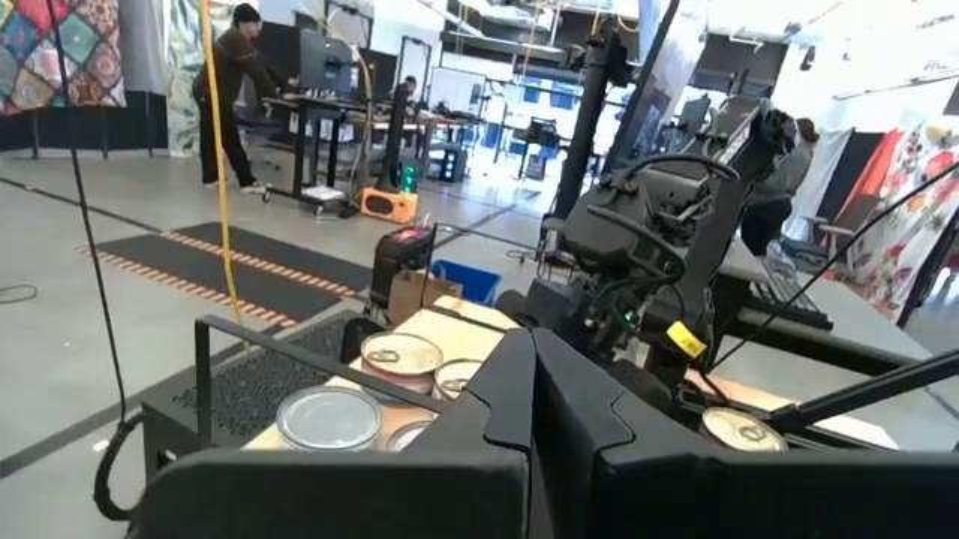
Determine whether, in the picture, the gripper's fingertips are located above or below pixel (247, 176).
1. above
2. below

2. below

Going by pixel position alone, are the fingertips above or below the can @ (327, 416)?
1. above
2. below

1. above

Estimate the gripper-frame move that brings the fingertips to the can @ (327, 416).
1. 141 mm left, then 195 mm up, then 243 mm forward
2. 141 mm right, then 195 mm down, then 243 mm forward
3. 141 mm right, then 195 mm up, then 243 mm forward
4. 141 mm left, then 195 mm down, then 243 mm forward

4. 141 mm left, then 195 mm down, then 243 mm forward

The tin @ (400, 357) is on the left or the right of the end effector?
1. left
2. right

1. left

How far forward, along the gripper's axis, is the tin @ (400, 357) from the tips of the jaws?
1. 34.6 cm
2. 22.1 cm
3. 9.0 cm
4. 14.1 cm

1. 34.6 cm

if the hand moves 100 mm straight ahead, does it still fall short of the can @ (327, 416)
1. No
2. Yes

2. Yes

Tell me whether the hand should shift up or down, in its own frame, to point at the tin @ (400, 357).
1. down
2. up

1. down

